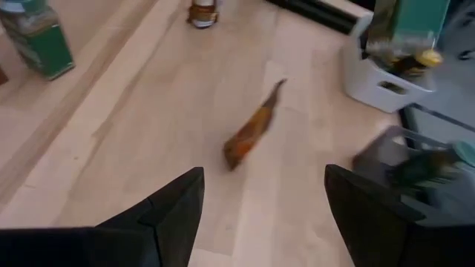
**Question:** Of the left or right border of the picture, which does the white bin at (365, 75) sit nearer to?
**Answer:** Right.

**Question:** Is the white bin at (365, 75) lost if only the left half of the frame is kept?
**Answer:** Yes.

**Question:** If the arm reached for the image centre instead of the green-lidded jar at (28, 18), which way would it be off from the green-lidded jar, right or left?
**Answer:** Right.

